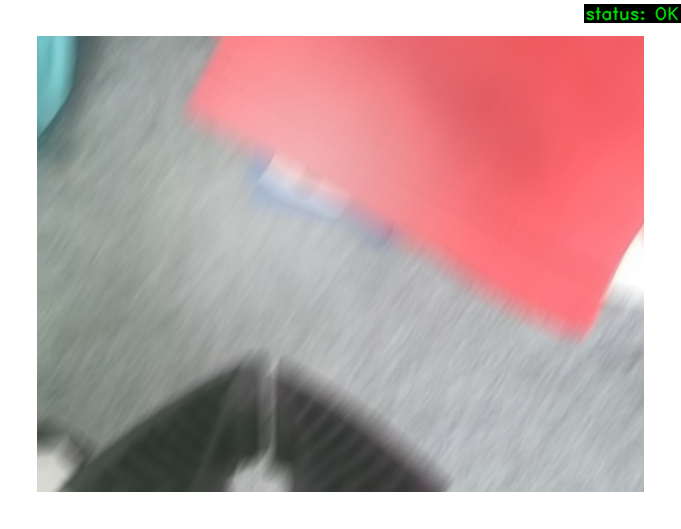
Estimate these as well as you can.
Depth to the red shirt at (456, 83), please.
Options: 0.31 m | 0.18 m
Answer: 0.18 m
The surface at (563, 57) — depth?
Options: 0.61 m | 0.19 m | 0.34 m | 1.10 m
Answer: 0.19 m
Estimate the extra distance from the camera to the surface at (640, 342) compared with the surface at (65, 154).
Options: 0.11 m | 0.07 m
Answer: 0.07 m
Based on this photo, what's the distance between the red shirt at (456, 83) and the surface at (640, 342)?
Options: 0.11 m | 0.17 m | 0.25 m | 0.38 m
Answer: 0.17 m
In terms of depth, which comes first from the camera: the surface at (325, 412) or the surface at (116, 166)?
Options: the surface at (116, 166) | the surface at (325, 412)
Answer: the surface at (325, 412)
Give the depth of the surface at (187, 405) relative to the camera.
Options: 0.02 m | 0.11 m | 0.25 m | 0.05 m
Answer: 0.11 m
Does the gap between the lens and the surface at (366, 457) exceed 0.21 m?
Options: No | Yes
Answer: No
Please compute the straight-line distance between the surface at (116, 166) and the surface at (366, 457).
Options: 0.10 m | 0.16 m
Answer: 0.16 m
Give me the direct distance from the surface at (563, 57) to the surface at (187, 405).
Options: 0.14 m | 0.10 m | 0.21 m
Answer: 0.14 m
